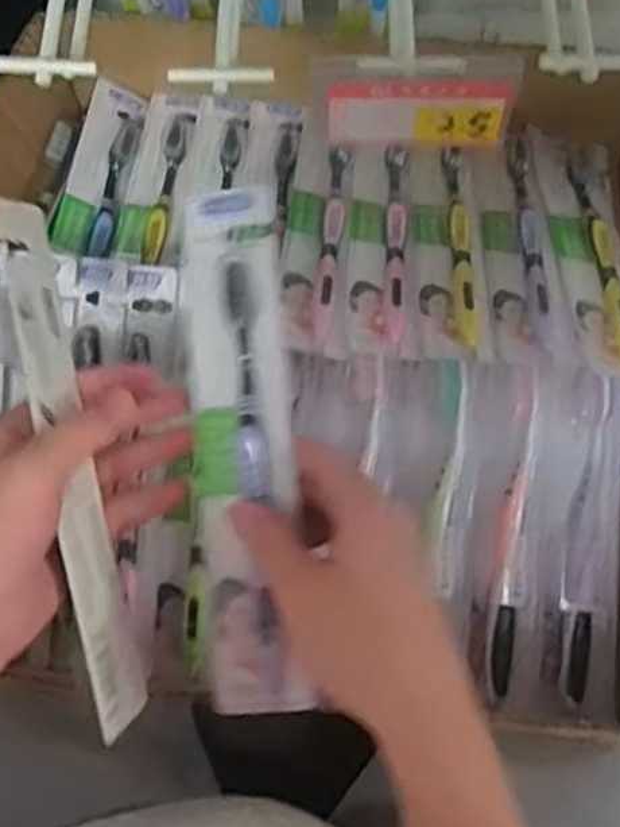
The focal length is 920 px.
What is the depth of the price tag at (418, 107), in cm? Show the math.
Edge pixels: (314, 84), (520, 84)
Real size across the view ≈ 7.9 cm
Size in pixels = 520 - 314 = 206 px
Depth = focal length * real size / size in pixels = 920 * 7.9 / 206 = 35.3 cm
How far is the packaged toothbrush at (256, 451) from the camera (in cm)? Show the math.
Edge pixels: (223, 191), (263, 714)
Real size across the view ≈ 23.3 cm
Size in pixels = sqrt((263 - 223)^2 + (714 - 191)^2) = 525 px
Depth = focal length * real size / size in pixels = 920 * 23.3 / 525 = 40.8 cm
